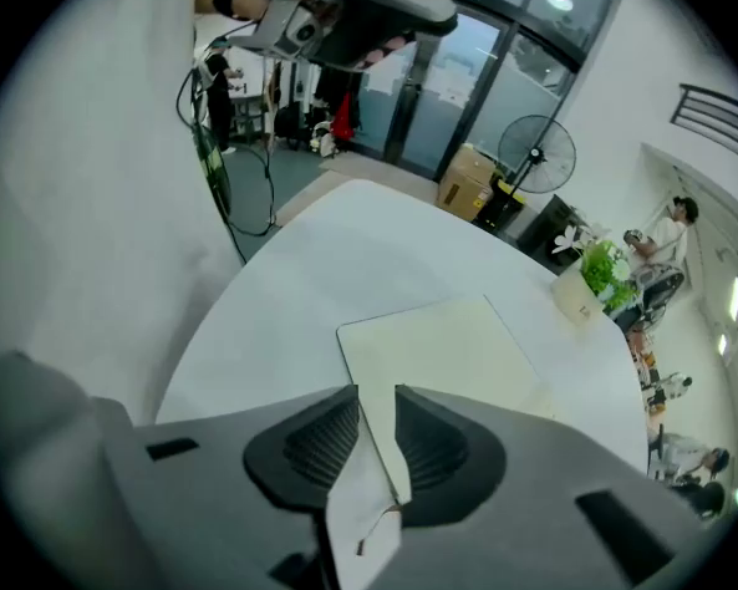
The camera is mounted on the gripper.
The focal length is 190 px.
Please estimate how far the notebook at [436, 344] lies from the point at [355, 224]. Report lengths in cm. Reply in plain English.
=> Estimated: 20.0 cm.
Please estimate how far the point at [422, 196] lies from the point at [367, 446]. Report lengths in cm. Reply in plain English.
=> Estimated: 251.8 cm.
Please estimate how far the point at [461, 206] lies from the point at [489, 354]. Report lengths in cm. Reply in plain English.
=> Estimated: 225.3 cm.
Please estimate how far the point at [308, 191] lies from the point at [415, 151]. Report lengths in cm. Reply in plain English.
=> Estimated: 181.9 cm.
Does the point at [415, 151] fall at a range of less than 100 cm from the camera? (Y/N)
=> N.
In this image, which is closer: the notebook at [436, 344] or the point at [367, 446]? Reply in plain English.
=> It looks like the point at [367, 446] is nearer.
